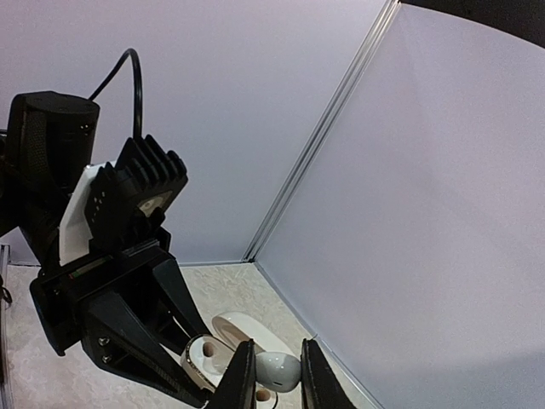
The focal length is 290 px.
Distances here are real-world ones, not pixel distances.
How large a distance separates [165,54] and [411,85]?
58.0cm

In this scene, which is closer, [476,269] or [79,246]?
[79,246]

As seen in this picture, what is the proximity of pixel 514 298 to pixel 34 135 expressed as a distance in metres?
0.754

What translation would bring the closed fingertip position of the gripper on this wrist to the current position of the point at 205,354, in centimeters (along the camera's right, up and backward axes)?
(-3.4, -2.1, -3.3)

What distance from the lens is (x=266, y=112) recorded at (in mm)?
688

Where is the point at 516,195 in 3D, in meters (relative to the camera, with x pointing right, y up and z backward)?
(0.506, 0.016, -0.458)

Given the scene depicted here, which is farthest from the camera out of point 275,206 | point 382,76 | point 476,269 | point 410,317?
point 275,206

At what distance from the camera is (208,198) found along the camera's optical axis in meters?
0.739

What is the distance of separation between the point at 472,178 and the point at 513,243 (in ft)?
0.553

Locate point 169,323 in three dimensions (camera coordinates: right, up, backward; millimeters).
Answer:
(-71, -81, -176)

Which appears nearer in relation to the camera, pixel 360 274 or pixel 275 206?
pixel 360 274

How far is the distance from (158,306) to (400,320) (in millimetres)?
624

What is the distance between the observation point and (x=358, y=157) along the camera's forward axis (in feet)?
2.430

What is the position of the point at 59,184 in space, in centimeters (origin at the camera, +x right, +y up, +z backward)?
(-14.6, 1.3, -16.0)

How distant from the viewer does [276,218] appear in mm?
918

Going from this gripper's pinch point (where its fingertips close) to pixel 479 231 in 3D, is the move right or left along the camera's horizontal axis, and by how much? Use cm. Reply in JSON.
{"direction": "right", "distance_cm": 43.7}

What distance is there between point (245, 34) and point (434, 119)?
1.545 ft

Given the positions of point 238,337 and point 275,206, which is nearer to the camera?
point 238,337

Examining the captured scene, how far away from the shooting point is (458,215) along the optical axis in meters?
0.549

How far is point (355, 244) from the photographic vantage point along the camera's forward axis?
0.724 metres

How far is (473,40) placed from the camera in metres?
0.514

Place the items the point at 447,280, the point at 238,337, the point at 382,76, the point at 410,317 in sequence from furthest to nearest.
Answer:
1. the point at 382,76
2. the point at 410,317
3. the point at 447,280
4. the point at 238,337

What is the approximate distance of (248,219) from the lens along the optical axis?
0.878 metres

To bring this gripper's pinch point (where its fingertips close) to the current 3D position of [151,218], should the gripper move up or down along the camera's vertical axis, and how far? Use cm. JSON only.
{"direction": "up", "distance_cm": 4.5}

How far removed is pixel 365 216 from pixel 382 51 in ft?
1.532

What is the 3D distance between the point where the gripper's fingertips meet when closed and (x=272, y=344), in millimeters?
39

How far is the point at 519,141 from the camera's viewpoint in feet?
1.486
